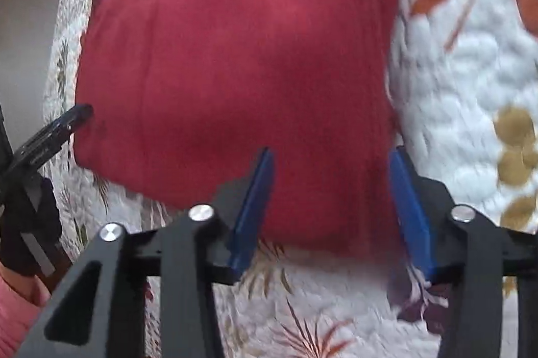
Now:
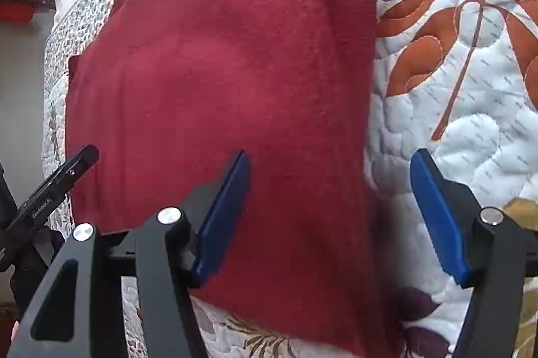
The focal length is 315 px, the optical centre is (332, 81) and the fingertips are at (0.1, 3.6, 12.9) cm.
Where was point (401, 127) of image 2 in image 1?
[418, 41]
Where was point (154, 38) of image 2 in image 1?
out of view
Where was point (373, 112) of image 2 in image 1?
[396, 33]
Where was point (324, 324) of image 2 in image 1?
[331, 231]
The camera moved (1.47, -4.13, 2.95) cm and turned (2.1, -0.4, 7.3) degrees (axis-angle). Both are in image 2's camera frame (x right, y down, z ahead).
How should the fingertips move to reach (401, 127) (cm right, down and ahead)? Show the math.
Match in image 1: (418, 41)
Lens distortion: small
With the camera's turn undone = (418, 41) rotated by (-2.1, 0.4, -7.3) degrees = (415, 42)
Parallax in y = 42 - 127 = -85 px
Pixels from centre = 42 - 81 = -39 px
Depth = (focal length × move down - pixels from centre × move ahead) / parallax = (315 × (-4.13) - (-39) × 2.95) / (-85) = (-1300.95 - (-115.05)) / (-85) = -1185.9 / (-85) = 14.0 cm
Right of the camera = (x - centre x) × depth / focal length = (401 - 332) × 14.0 / 315 = 3.1 cm
Down from the camera = (y - centre y) × depth / focal length = (127 - 81) × 14.0 / 315 = 2.0 cm
Offset = (right, down, depth) - fingertips = (3.1, 2.0, 14.0) - (0.1, 3.6, 12.9) = (3.0, -1.6, 1.1) cm
Would closing now pinch that exact spot? maybe
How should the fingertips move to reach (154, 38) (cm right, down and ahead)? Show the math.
Match in image 1: out of view, so can't triangulate
Estimated depth ≈ 25.1 cm
Right of the camera ≈ -16.2 cm
Down from the camera ≈ -3.9 cm
Offset = (right, down, depth) - fingertips = (-16.2, -3.9, 25.1) - (0.1, 3.6, 12.9) = (-16.3, -7.5, 12.2) cm
Would closing now pinch that exact spot? no
